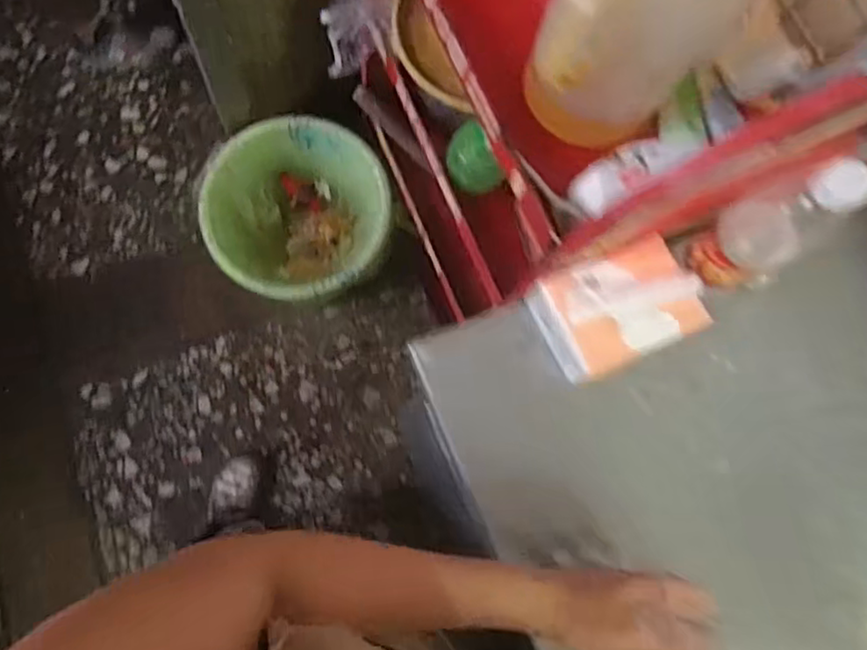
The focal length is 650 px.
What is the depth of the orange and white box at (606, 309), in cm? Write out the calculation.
Endpoints: (544, 340), (697, 277)
True span ~ 15.3 cm
Apparent span = sqrt((697 - 544)**2 + (340 - 277)**2) = 165 px
Distance from the camera = focal length * true span / apparent span = 650 * 15.3 / 165 = 60.3 cm
